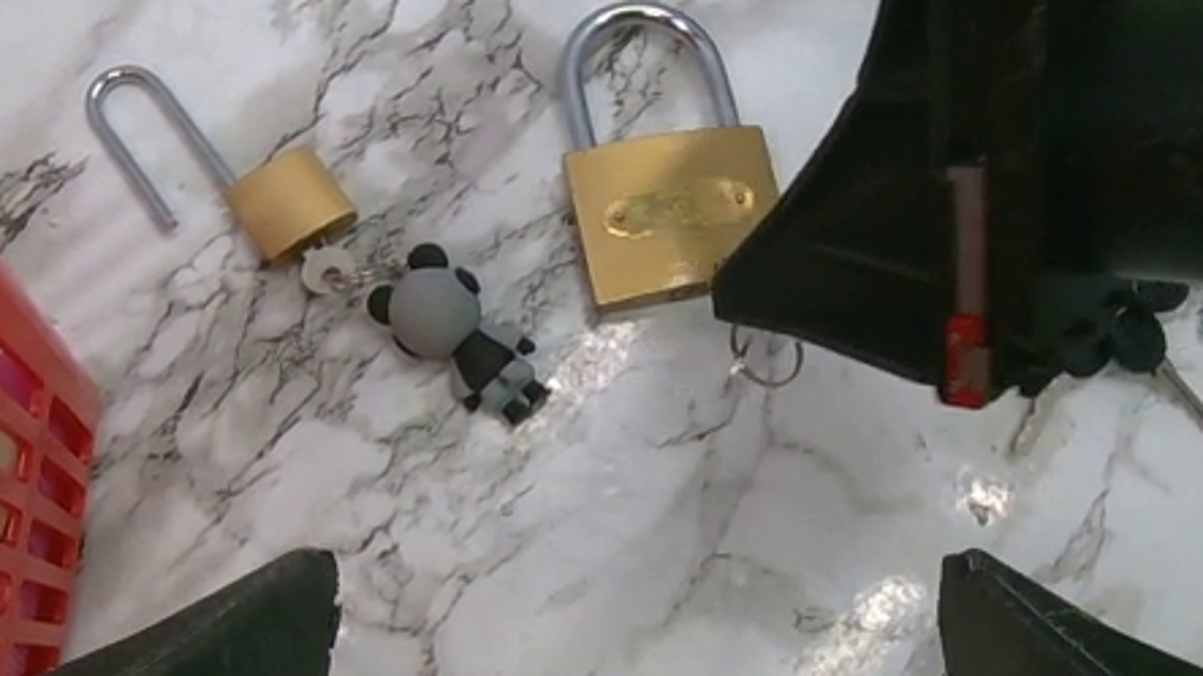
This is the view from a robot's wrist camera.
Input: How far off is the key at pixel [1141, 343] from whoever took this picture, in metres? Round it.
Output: It's 0.37 m away.
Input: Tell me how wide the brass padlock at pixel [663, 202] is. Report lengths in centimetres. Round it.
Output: Just about 6 cm.
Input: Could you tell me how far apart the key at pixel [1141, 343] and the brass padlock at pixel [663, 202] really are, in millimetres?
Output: I get 174 mm.
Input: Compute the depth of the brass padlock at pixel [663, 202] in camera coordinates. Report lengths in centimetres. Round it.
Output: Roughly 33 cm from the viewpoint.
